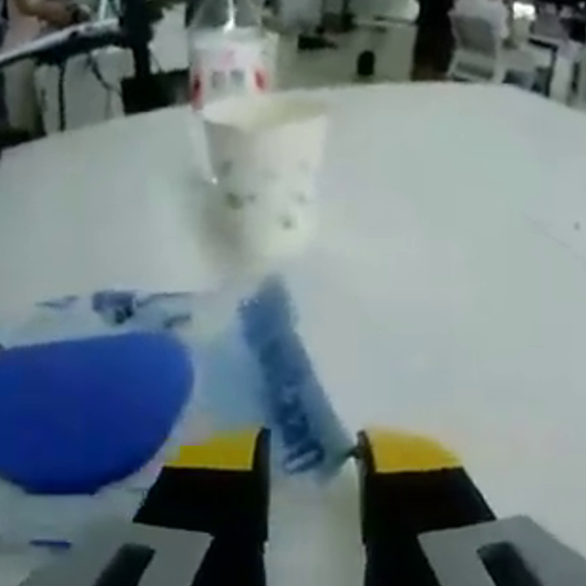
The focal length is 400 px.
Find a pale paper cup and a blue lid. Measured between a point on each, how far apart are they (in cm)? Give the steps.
Pale paper cup: at (266, 139), depth ≈ 19.2 cm
Blue lid: at (67, 416), depth ≈ 12.5 cm
Gap in the image plane ≈ 13.9 cm
Depth gap = 19.2 - 12.5 = 6.7 cm
Distance = √(gap in the image plane² + depth gap²) = √(13.9² + 6.7²) = 15.4 cm
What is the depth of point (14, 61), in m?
0.429
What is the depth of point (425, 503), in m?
0.073
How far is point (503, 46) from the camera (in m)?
2.208
